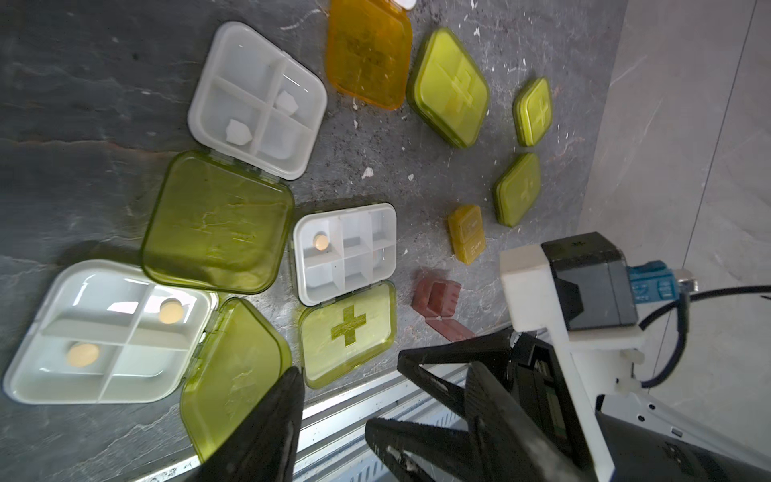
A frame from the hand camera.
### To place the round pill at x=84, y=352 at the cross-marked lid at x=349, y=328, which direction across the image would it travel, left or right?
right

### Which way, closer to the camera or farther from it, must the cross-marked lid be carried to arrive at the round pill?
closer

